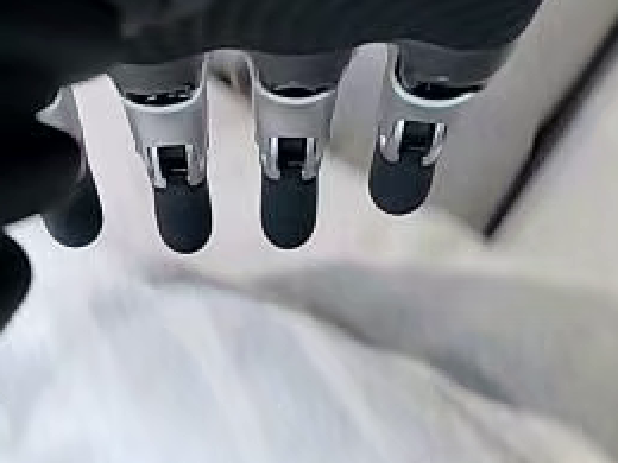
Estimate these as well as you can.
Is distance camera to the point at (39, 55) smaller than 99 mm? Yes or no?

Yes.

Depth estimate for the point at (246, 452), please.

180 mm.

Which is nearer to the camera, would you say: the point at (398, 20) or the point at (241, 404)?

The point at (398, 20).

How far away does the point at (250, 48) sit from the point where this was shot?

90 mm.

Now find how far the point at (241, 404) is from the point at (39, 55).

135 mm.

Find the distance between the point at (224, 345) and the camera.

191 mm.

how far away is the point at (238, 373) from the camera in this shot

186 mm.

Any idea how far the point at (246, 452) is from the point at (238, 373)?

19 mm.

